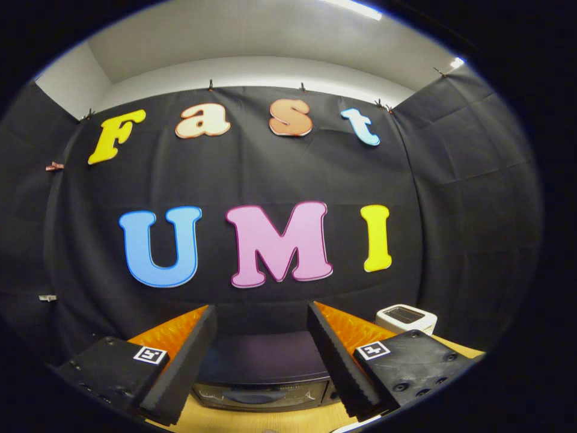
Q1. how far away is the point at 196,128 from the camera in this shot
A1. About 67.2cm

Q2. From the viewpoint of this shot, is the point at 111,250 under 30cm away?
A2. No

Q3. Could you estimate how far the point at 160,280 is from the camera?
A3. About 51.6cm

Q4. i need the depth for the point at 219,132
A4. About 69.3cm

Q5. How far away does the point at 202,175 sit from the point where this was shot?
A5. About 63.6cm

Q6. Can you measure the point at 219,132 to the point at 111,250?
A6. About 67.7cm

